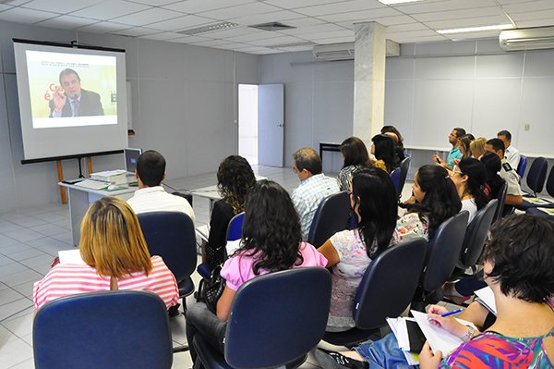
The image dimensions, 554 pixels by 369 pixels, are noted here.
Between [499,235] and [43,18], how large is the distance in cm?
667

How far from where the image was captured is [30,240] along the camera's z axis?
5105 mm

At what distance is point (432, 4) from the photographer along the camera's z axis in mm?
5195

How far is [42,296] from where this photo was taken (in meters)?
1.63

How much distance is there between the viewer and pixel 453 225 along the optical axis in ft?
8.18

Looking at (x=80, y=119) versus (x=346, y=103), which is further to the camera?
(x=346, y=103)

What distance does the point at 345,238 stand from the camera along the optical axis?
7.11 feet

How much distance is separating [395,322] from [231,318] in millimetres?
655

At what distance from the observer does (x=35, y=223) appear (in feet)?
19.3

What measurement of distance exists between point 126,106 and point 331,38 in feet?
13.5

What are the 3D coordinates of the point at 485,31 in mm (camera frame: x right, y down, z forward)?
(3642, -2665, 7320)

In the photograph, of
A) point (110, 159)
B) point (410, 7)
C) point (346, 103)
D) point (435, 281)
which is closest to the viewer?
point (435, 281)

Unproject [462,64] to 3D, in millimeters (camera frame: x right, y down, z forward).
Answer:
(3695, -2396, 8352)

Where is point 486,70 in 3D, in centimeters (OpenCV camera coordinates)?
(408, -221, 816)

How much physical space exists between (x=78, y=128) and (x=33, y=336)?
6275 millimetres

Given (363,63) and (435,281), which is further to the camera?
(363,63)

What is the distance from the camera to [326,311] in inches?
70.4

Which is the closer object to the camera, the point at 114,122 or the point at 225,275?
the point at 225,275

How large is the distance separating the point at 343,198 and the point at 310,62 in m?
7.59

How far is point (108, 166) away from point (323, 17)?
15.4 ft

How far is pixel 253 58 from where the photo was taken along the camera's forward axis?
10.8 metres

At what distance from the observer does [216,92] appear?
32.3ft

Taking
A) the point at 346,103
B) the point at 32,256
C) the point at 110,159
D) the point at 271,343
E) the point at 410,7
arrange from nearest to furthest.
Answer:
the point at 271,343 → the point at 32,256 → the point at 410,7 → the point at 110,159 → the point at 346,103
